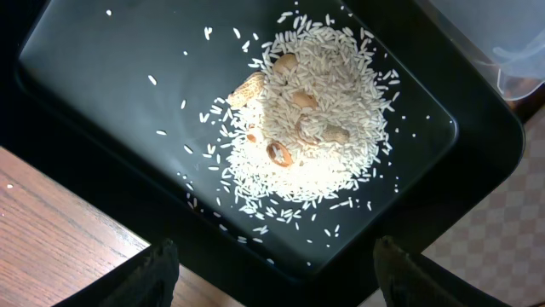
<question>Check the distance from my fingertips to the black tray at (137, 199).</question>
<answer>about 0.117 metres</answer>
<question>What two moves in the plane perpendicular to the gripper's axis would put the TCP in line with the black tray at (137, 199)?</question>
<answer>0.086 metres left and 0.031 metres down</answer>
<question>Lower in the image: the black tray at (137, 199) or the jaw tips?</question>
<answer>the jaw tips</answer>
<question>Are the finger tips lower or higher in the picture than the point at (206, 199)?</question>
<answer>lower</answer>
